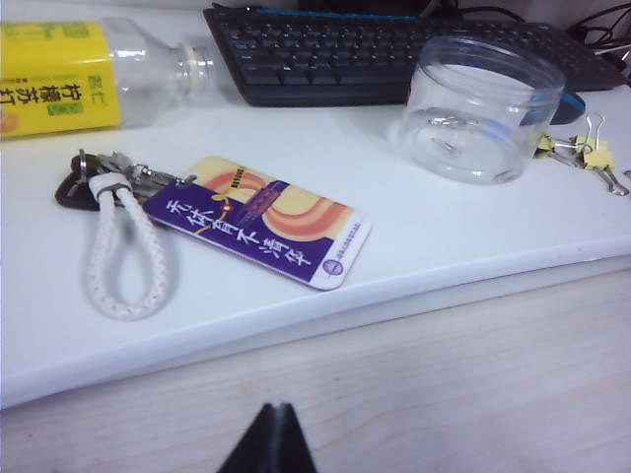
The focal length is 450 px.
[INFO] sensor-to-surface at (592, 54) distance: 521 mm
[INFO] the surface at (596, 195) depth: 325 mm
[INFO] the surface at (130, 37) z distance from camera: 273 mm
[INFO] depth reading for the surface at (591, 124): 422 mm
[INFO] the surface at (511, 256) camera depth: 260 mm
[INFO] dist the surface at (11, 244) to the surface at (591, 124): 463 mm
